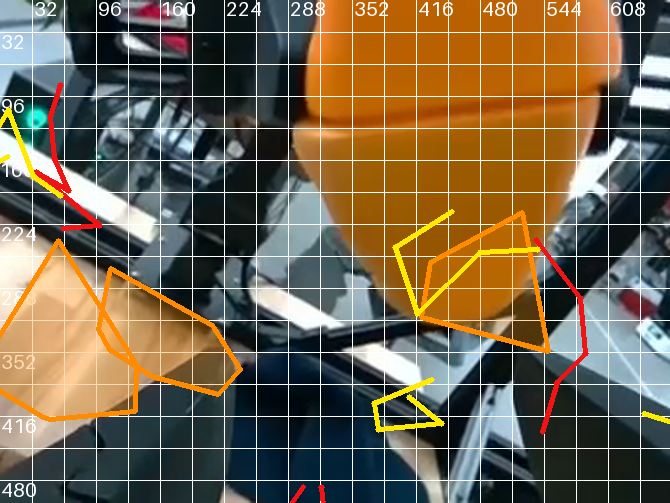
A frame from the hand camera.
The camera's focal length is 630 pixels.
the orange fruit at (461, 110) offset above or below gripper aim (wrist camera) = 1.8 in up
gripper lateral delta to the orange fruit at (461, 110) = 0.3 in right
